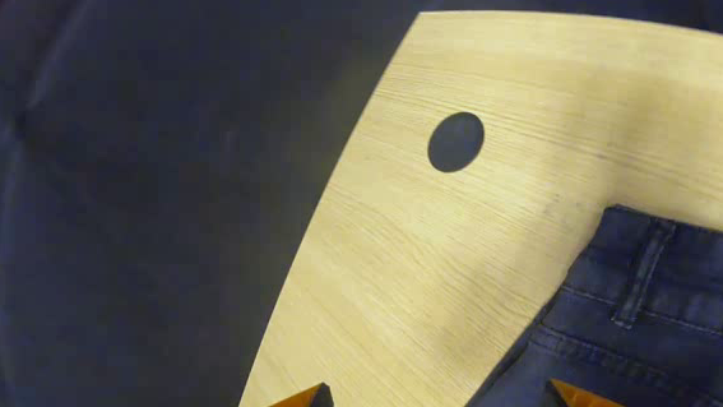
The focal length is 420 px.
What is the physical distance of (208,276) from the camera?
1.261 feet

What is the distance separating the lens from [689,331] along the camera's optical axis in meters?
0.14

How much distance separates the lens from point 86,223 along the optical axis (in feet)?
0.92

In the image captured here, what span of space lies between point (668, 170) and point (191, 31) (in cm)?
35.6

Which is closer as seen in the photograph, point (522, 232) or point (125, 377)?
point (522, 232)

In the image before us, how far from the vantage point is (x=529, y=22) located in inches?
11.80

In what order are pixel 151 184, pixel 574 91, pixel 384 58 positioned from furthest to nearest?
pixel 384 58 > pixel 151 184 > pixel 574 91

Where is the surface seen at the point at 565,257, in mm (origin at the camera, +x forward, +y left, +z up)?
(224, -123, -37)

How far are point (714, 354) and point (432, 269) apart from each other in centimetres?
20.9

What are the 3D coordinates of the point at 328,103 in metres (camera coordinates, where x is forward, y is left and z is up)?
(0.404, 0.036, 0.115)

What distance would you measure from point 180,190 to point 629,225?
34.0 cm

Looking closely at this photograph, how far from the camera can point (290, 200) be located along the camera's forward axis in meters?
0.42

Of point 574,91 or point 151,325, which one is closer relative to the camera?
point 574,91

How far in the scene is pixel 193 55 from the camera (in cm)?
29.2

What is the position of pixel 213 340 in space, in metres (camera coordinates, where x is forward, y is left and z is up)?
(0.413, 0.171, -0.168)

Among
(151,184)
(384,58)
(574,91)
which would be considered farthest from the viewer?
(384,58)

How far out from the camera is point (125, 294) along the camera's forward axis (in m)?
0.32

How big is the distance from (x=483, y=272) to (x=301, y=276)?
0.750 feet

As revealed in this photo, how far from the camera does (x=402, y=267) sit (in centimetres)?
32.7

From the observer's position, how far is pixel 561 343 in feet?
0.65

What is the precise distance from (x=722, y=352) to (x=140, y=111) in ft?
1.37

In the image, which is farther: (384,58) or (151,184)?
(384,58)

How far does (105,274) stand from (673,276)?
1.364 ft
